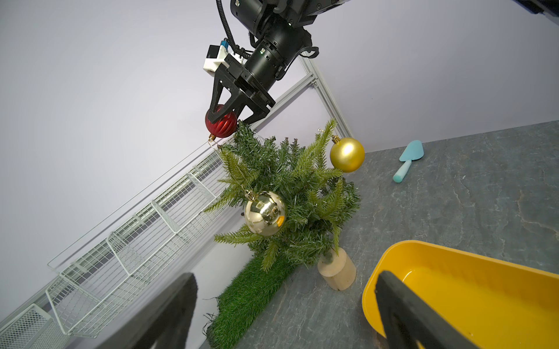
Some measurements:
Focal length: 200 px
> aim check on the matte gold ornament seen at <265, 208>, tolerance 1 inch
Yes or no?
no
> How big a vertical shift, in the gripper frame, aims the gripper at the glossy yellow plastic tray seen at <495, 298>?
down by 7.4 inches
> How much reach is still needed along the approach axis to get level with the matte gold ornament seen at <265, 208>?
5.7 inches
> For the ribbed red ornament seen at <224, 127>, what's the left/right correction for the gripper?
left by 4.1 inches
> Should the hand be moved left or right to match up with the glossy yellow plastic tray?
right
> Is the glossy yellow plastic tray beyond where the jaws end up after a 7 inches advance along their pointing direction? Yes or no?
no
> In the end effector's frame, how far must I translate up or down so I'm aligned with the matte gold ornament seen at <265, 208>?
down by 2.6 inches
